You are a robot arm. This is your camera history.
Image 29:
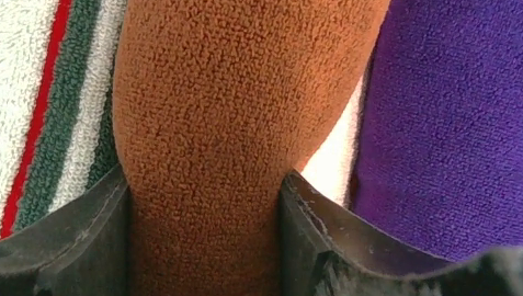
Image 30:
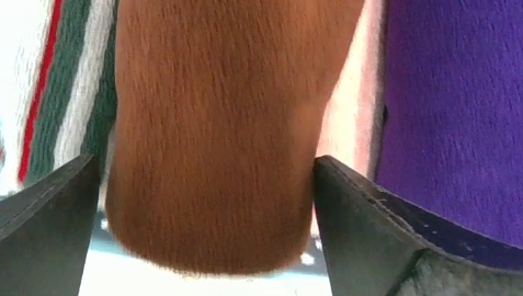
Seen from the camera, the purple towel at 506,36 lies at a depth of 0.148 m.
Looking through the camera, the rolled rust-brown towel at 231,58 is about 0.121 m away.
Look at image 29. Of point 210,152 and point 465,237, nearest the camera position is point 210,152.
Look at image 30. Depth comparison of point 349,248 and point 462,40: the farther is point 462,40.
